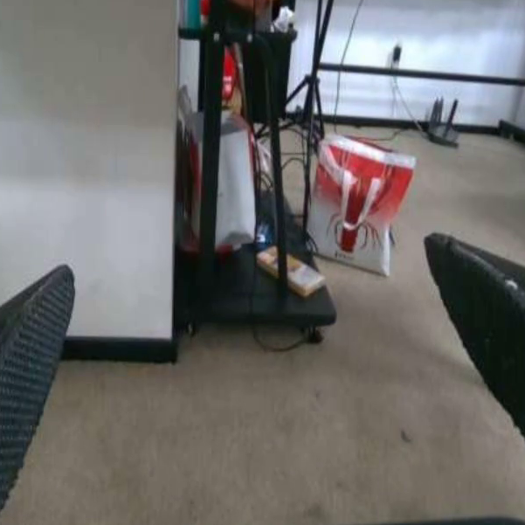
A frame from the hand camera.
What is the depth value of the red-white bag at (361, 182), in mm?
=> 1324 millimetres
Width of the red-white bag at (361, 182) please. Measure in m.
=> 0.262 metres
